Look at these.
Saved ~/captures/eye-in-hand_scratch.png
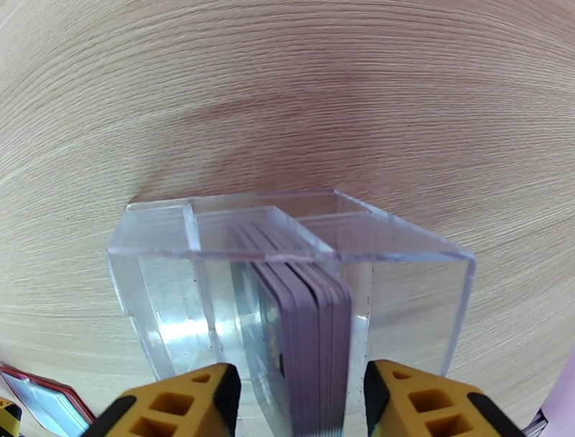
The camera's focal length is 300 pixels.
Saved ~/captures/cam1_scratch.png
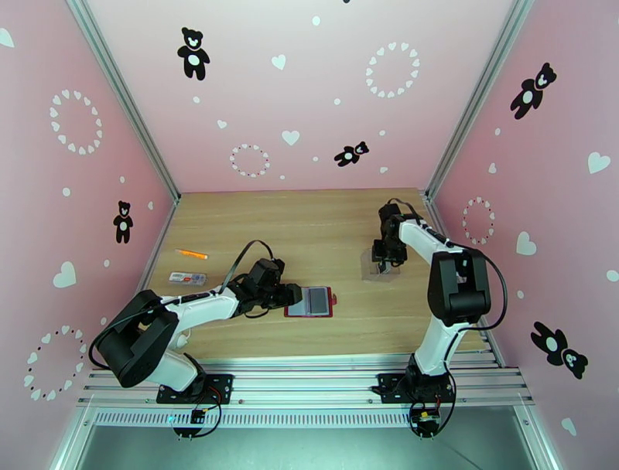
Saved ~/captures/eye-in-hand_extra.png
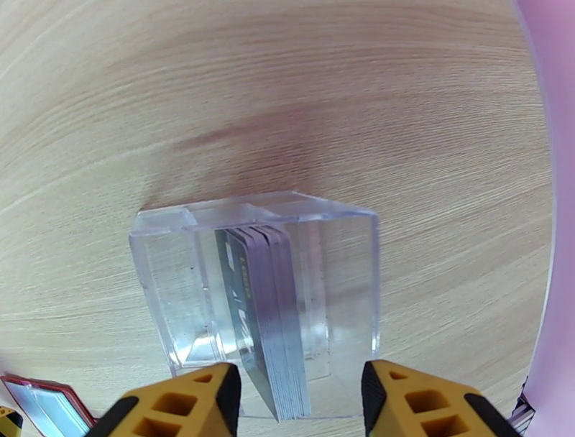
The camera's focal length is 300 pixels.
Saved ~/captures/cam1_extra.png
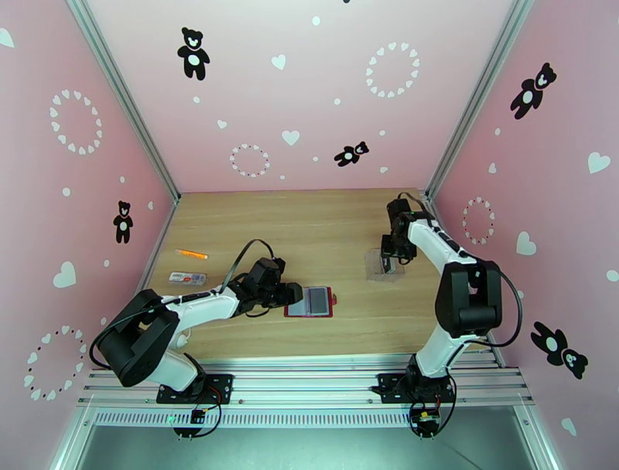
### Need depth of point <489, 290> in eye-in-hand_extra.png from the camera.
19.2 centimetres

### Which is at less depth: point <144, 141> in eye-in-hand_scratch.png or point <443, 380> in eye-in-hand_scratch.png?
point <443, 380> in eye-in-hand_scratch.png

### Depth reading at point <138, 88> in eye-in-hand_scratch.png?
10.2 centimetres

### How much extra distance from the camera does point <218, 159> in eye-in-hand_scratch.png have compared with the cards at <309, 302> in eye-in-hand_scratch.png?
5.3 centimetres

